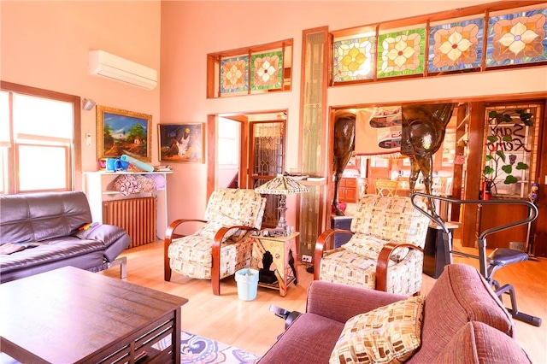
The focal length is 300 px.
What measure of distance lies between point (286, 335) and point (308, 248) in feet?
8.04

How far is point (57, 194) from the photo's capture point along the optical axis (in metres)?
3.38

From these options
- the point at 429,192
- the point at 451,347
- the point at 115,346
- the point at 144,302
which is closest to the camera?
the point at 451,347

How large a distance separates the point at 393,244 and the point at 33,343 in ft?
8.04

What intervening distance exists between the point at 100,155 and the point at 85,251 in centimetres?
181

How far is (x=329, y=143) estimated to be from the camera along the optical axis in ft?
12.4

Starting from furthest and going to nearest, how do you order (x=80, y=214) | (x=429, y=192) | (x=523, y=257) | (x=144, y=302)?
(x=429, y=192), (x=80, y=214), (x=523, y=257), (x=144, y=302)

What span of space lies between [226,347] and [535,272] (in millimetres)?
4028

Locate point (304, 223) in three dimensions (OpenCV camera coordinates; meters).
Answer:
(0.42, 0.55, 3.95)

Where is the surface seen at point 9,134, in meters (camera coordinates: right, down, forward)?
(-2.95, -0.53, 3.31)

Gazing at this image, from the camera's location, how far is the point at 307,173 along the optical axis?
12.7 ft

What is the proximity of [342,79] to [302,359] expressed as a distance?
3.30 m

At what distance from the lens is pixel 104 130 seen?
14.0ft

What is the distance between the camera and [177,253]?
3.10 metres

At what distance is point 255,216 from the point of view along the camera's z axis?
134 inches

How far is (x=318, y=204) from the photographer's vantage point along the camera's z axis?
12.7 ft

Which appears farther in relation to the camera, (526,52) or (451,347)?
(526,52)

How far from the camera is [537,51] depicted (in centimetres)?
286

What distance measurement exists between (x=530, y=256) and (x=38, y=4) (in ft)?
24.0

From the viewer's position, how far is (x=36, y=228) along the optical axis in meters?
3.07

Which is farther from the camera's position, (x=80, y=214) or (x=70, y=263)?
(x=80, y=214)

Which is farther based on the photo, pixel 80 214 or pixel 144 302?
pixel 80 214

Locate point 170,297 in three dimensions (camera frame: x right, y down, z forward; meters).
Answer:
(-0.65, 0.73, 1.88)
